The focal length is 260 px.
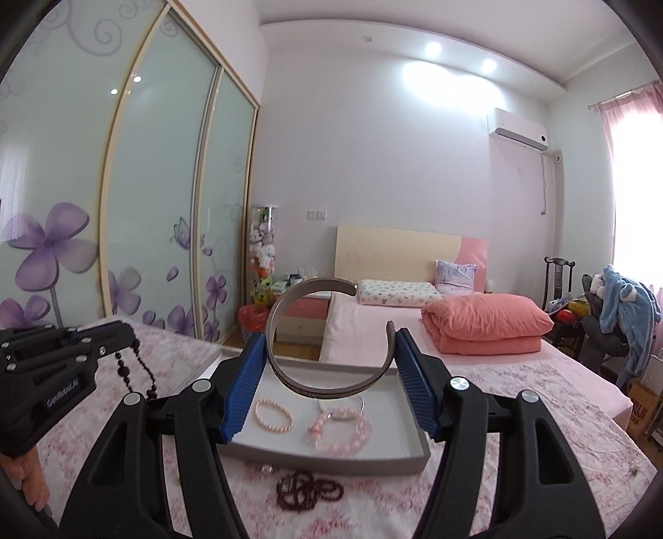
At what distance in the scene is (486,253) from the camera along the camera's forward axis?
7.172 feet

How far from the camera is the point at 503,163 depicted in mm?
2106

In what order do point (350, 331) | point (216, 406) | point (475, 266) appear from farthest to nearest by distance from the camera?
point (475, 266) > point (350, 331) > point (216, 406)

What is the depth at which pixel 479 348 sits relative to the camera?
1.067 meters

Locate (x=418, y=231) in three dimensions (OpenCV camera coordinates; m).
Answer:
(0.808, -0.353, 2.263)

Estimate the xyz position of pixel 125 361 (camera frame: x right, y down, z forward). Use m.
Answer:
(-0.393, 0.176, 0.347)

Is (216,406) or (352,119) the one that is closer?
(216,406)

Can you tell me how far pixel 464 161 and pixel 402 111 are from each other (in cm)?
78.9

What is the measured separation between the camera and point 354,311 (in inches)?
68.07

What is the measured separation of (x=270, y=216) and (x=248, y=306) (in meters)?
0.803

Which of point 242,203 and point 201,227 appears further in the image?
point 242,203

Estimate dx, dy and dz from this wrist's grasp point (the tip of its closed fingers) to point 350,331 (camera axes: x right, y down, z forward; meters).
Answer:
(0.105, 0.307, 1.258)

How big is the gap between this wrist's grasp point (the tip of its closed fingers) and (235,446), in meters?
0.200

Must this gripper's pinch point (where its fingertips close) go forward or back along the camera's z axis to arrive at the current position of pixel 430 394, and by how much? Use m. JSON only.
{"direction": "back", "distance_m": 0.057}

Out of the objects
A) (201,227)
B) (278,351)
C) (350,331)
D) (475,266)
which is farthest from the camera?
(475,266)

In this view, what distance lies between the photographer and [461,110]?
2059 mm

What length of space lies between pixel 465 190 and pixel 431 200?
408 millimetres

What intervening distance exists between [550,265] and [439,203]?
1.315 meters

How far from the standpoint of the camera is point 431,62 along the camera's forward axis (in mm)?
1986

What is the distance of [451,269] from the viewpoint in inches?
82.50

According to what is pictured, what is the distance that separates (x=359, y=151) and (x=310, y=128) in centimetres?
53.3

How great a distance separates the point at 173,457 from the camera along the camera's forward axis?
0.189 metres

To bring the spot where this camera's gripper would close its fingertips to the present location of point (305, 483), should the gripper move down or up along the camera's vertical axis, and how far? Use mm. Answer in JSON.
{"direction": "down", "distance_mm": 185}

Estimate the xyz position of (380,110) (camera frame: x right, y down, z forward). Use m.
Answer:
(0.481, -1.551, 2.135)

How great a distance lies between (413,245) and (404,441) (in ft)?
6.951

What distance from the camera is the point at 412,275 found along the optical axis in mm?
2246

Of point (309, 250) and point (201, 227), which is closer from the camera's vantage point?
point (201, 227)
